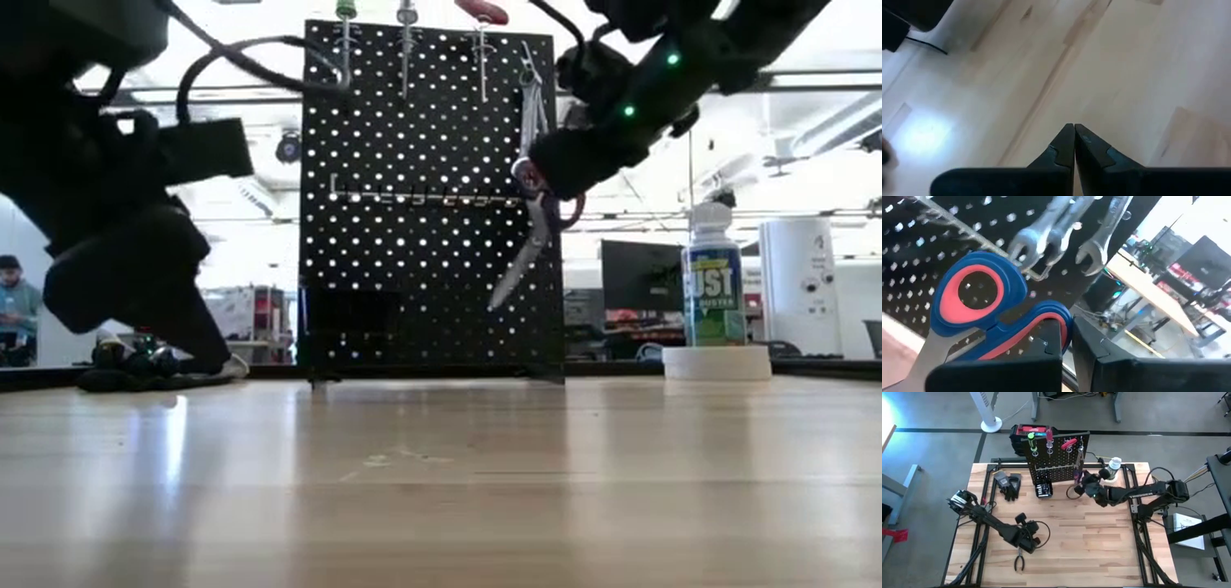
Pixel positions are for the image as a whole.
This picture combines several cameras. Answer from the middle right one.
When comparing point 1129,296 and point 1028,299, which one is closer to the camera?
point 1028,299

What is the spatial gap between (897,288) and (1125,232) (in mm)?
269

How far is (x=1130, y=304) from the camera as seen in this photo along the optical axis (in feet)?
7.73

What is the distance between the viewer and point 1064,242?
14.1 centimetres

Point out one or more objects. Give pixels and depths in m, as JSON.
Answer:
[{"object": "scissors", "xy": [986, 324], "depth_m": 0.103}]

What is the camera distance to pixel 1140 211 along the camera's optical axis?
0.13 metres

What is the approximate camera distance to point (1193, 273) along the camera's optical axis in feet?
7.45

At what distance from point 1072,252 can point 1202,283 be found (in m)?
2.83

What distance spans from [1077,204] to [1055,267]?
54 mm

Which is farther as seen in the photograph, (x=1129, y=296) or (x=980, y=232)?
(x=1129, y=296)

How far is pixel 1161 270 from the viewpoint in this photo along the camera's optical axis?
2.38 meters

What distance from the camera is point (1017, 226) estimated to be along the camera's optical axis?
0.520 feet

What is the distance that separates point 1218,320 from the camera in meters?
2.67

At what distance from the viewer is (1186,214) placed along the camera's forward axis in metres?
2.28

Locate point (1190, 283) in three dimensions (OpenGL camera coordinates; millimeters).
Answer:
(1743, 122, -2269)

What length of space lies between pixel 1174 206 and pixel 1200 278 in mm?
998

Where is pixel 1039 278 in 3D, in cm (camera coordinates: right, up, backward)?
(-1.6, 1.3, -16.5)

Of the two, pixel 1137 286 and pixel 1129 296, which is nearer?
pixel 1137 286
